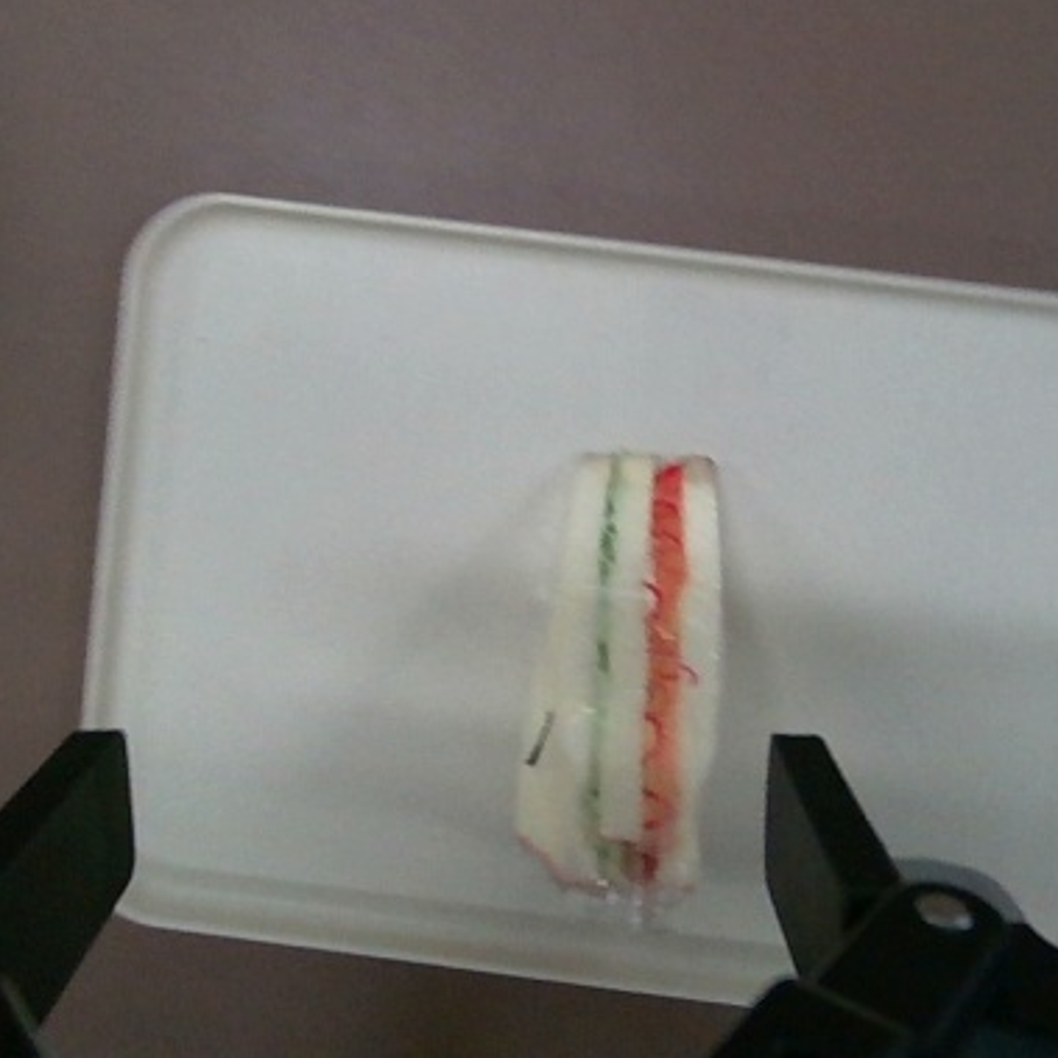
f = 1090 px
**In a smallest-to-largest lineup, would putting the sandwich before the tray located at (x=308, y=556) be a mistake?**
no

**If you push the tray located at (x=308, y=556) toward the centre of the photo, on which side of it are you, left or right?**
left

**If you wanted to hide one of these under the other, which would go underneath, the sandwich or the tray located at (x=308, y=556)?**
the sandwich

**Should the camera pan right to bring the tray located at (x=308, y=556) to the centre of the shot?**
no

